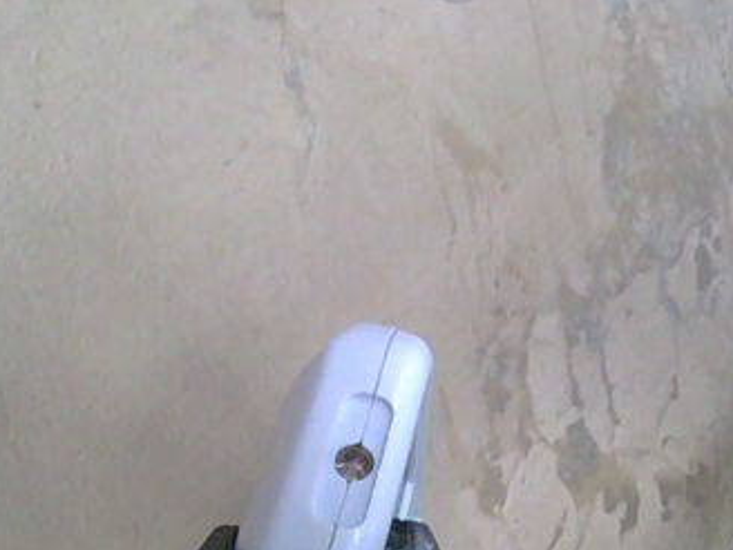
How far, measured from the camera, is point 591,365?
1.089 ft

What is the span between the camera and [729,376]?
395 millimetres

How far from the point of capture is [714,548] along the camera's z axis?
14.03 inches

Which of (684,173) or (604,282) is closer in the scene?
(604,282)

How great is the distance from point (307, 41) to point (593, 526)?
0.18 metres

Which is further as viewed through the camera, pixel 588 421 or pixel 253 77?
pixel 588 421

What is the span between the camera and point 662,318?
37.0 centimetres

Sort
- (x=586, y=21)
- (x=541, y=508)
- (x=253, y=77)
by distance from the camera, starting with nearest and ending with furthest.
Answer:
1. (x=253, y=77)
2. (x=541, y=508)
3. (x=586, y=21)

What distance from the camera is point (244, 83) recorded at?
0.26m

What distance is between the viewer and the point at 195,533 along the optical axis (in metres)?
0.22

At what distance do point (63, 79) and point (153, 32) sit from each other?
3.0 cm

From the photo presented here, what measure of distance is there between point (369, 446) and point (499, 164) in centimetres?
21.5

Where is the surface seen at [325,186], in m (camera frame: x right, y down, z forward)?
(-0.011, -0.024, 0.272)

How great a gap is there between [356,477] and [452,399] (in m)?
0.17

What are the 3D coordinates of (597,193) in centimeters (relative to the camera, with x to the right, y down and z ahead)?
(8.6, -2.9, 36.0)

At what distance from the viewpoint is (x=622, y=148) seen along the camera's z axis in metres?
0.38

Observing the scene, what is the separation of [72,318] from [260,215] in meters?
0.06

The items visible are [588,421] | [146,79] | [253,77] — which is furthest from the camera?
[588,421]

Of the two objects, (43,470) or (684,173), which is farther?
(684,173)

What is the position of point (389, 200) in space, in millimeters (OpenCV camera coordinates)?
(7, -21, 288)

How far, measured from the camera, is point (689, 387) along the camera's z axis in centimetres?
37.2

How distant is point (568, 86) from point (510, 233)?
0.252 feet

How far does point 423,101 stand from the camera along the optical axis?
30.8cm
